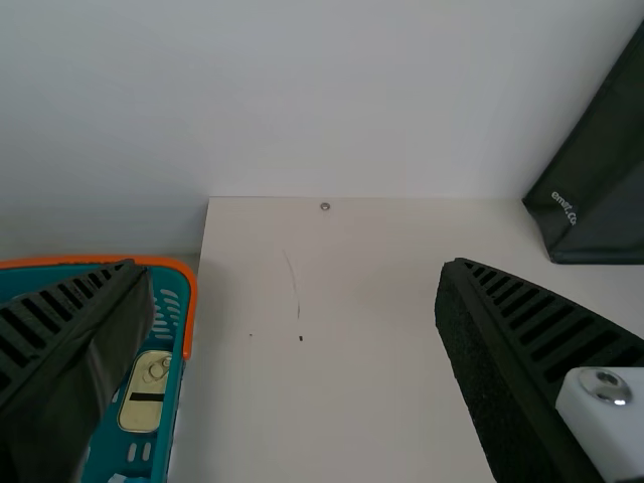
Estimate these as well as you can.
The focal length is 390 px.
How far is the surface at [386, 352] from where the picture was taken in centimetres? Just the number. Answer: 45.2
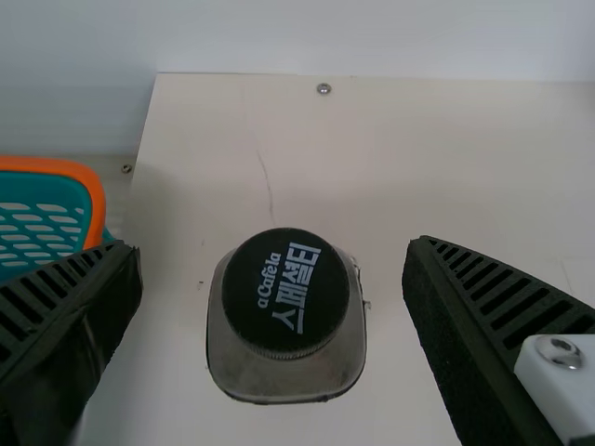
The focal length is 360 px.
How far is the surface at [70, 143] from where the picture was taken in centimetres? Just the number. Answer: 46.7
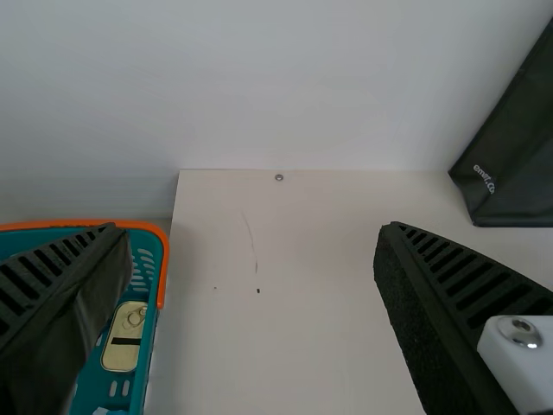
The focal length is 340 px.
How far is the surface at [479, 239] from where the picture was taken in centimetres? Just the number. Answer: 53.7
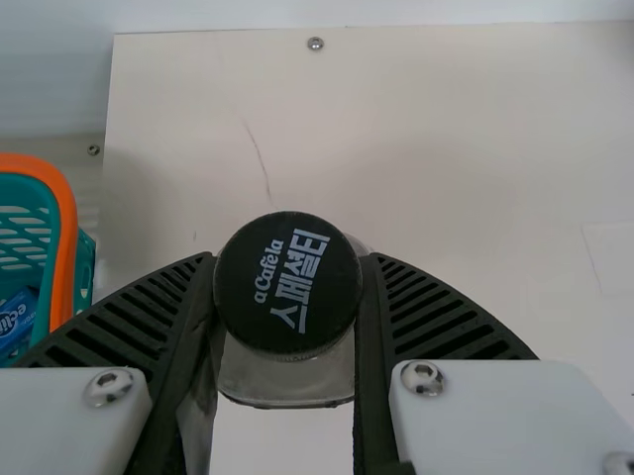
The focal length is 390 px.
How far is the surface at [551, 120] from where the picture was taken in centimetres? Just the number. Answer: 32.3
